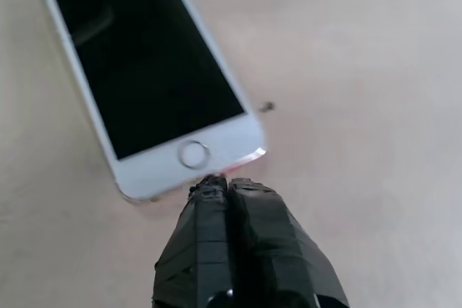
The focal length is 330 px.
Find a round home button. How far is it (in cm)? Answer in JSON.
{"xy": [194, 155], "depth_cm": 12.8}
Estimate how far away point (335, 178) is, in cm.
13.0
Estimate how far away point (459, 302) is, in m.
0.12
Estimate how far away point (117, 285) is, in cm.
11.2
